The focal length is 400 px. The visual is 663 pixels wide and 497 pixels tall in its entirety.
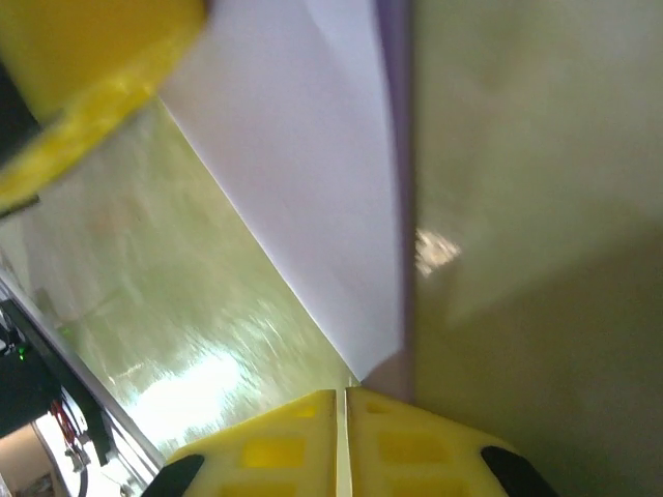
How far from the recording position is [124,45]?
0.222ft

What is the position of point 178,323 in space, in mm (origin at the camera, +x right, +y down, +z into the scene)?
(-56, 27, 144)

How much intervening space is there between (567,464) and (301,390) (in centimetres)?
6.3

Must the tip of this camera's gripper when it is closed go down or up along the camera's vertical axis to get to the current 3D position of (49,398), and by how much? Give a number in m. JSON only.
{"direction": "down", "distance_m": 0.087}

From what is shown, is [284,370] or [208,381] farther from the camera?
[208,381]

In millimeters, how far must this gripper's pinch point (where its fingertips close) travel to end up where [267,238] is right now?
43

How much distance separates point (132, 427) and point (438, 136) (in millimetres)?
264

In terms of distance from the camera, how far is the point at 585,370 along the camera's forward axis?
5.7 centimetres

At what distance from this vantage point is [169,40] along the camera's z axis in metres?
0.074

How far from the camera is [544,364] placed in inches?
2.37

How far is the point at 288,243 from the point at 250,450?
42 mm

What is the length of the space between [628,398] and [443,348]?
2.7 cm

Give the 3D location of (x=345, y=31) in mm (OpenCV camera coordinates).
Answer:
(2, -34, 63)

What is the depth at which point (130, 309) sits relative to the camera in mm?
174

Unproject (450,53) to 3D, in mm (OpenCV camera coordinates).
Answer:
(16, -27, 54)

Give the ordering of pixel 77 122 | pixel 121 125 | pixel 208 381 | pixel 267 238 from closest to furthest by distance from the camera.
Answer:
pixel 77 122 → pixel 267 238 → pixel 121 125 → pixel 208 381

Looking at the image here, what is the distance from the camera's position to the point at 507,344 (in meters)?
0.063

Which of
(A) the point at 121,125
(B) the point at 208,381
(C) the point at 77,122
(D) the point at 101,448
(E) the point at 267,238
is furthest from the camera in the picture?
(D) the point at 101,448

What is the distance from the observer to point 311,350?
3.84 inches

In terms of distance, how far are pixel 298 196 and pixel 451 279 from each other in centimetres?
3.5

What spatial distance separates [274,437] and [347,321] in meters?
0.027

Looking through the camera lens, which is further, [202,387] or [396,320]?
[202,387]

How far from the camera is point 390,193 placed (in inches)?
2.68

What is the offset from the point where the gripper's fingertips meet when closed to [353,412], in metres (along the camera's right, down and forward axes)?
(0.002, -0.005, -0.016)

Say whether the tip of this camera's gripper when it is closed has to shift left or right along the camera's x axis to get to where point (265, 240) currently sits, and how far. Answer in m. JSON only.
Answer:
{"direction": "left", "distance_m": 0.018}

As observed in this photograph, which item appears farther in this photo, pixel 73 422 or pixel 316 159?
pixel 73 422

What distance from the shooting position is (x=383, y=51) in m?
0.060
